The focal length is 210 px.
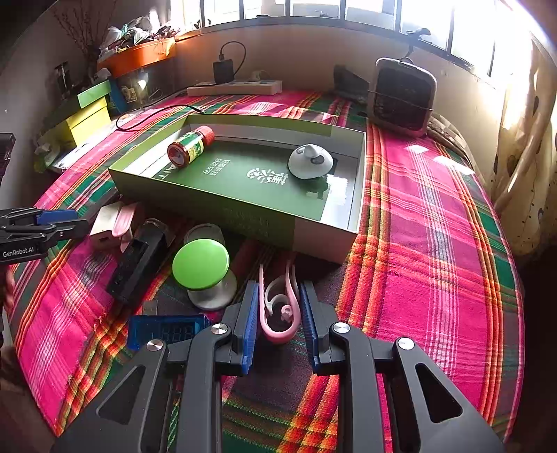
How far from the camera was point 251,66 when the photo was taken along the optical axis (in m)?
0.465

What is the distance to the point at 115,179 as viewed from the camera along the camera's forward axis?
0.576 ft

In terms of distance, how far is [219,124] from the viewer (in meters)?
0.252

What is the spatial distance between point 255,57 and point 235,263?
591 mm

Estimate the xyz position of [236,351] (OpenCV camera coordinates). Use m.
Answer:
(-0.015, 0.044, 0.071)

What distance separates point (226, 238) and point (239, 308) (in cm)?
7.3

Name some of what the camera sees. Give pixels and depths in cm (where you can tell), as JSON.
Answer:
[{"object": "green-topped disc", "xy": [201, 259], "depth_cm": 11.3}, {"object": "pink looped clip", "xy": [278, 326]}, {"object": "blue USB meter", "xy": [167, 330], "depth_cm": 10.1}, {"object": "green box", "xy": [244, 216], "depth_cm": 14.1}, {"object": "red-capped bottle", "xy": [189, 146], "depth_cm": 20.3}, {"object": "small heater", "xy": [404, 97], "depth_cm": 25.4}]

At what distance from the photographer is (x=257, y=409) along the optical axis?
8.6 cm

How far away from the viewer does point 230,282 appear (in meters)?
0.134

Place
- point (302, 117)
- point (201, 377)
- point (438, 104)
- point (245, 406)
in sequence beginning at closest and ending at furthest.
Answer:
point (201, 377) < point (245, 406) < point (302, 117) < point (438, 104)

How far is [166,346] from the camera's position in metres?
0.065

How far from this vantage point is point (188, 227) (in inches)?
6.48

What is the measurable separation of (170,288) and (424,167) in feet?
1.069

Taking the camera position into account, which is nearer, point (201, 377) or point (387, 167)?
point (201, 377)

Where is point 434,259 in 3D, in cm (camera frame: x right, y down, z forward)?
(13.2, 2.1, 14.3)

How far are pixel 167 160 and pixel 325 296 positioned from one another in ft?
0.772

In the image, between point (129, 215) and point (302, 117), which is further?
point (302, 117)

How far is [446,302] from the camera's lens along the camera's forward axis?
118 mm
